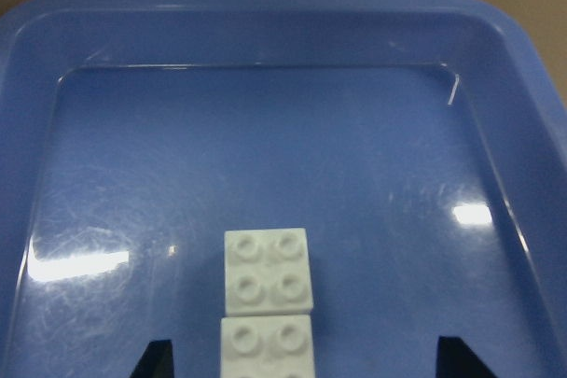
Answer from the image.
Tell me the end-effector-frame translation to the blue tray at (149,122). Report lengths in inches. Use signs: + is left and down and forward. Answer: [+2.8, -3.4, +2.6]
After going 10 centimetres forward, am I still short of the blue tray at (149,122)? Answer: no
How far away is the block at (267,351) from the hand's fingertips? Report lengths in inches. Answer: 0.6
